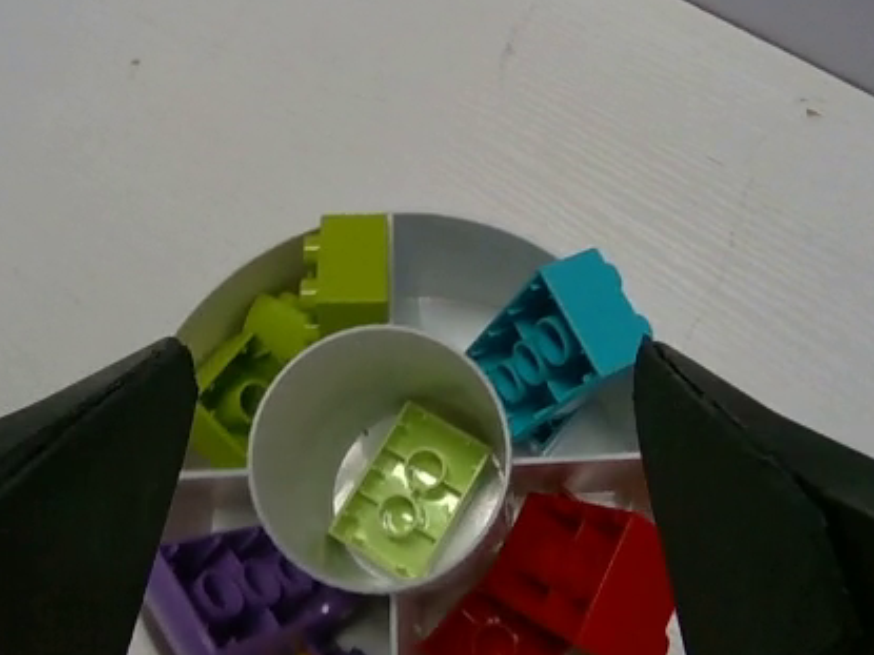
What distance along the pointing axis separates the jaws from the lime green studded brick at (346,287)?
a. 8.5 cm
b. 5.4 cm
b
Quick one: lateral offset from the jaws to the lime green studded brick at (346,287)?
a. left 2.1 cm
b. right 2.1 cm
a
